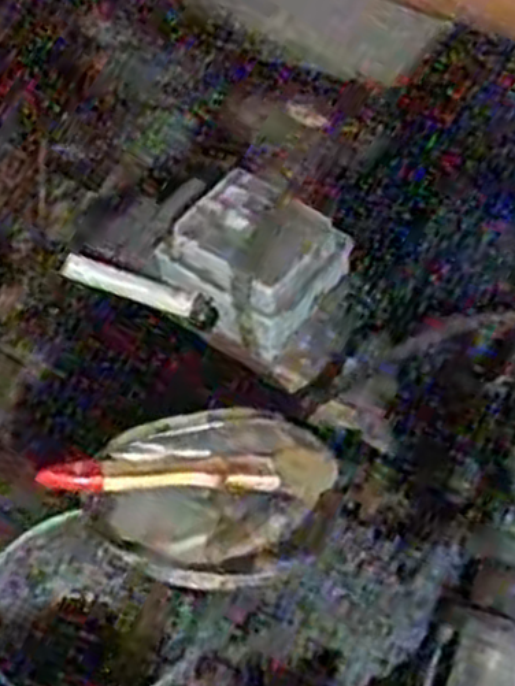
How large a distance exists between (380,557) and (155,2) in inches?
14.07

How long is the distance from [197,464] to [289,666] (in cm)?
12.8

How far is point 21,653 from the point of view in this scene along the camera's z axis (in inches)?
25.22

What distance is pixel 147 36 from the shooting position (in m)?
0.456

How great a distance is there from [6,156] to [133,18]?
0.377 feet

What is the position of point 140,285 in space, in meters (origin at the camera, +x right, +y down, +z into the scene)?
(-0.094, -0.046, 0.833)

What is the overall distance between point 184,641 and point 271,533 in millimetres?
85

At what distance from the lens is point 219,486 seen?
0.646 m

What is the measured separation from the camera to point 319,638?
0.644m

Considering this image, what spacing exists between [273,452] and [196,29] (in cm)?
28.9

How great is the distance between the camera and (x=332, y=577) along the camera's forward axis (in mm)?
636

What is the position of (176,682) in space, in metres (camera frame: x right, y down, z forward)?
(-0.050, 0.199, 0.646)

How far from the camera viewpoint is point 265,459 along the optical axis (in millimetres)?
656

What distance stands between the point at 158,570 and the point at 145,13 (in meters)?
0.318

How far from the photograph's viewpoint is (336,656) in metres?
0.643

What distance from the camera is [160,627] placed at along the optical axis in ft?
2.125

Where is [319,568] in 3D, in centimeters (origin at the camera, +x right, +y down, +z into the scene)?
(3.5, 12.9, 63.4)

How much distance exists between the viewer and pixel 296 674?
2.123 ft
